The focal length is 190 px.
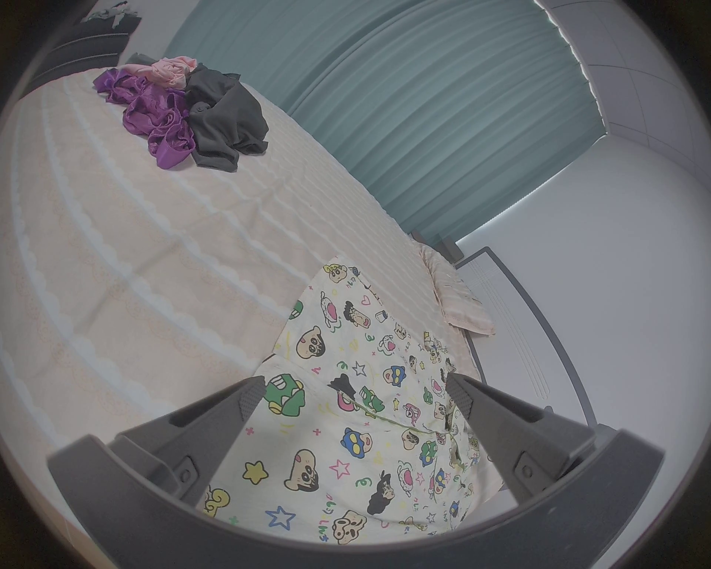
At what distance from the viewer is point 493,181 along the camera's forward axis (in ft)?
4.156

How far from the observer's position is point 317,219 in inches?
17.38

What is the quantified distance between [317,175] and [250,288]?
1.828ft

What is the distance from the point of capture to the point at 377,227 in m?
0.821

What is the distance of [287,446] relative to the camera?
147 mm

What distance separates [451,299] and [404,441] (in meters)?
0.774

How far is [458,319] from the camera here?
0.883 metres

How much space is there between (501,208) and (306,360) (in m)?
1.989

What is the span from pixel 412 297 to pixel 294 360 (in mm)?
516

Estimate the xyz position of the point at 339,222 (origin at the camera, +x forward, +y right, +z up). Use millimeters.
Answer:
(530, -40, 177)

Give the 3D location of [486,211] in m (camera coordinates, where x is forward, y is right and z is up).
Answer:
(1.452, 1.190, 0.656)

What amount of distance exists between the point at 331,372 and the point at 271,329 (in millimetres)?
96

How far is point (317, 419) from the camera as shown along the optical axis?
0.186 m

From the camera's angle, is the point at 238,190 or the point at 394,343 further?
the point at 394,343

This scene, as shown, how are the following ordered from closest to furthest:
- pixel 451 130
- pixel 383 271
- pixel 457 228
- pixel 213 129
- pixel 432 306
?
pixel 213 129 < pixel 383 271 < pixel 432 306 < pixel 451 130 < pixel 457 228

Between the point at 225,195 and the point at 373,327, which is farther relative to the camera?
the point at 373,327

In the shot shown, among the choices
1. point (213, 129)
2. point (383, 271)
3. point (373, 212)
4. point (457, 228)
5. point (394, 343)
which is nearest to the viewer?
point (213, 129)

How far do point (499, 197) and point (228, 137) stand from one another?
1943 millimetres

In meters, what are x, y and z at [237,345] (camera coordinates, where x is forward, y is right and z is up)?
(0.172, -0.118, -0.062)

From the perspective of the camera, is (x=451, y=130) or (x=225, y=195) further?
(x=451, y=130)

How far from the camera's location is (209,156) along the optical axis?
0.247 m

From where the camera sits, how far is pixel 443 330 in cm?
70.8

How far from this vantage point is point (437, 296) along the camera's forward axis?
923 millimetres
